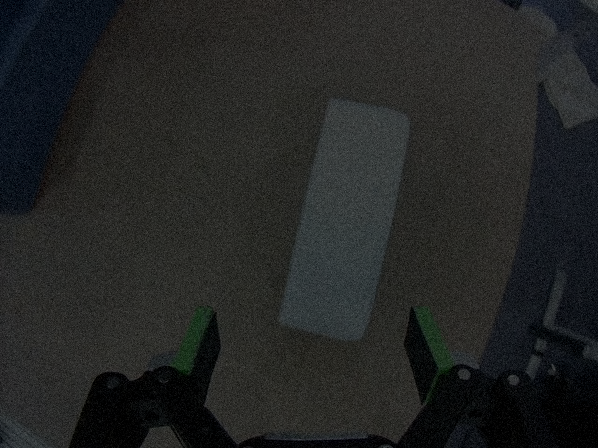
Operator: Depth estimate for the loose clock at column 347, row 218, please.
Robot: 0.176 meters
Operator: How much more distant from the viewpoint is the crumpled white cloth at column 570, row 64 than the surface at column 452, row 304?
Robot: 0.748 meters
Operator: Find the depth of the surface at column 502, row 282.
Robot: 0.250 meters
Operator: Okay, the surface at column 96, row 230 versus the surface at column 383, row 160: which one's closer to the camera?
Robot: the surface at column 383, row 160
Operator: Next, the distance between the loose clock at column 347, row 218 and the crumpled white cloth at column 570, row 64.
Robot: 1.581 meters
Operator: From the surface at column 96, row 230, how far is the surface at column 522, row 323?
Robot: 1.300 meters
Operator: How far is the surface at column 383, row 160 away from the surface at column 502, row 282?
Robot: 0.167 meters
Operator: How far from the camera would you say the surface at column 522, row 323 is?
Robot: 1.023 meters
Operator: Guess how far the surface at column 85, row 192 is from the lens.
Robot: 0.254 meters
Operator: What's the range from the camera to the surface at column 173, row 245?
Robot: 0.252 meters
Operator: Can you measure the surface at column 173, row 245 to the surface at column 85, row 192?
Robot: 0.099 meters
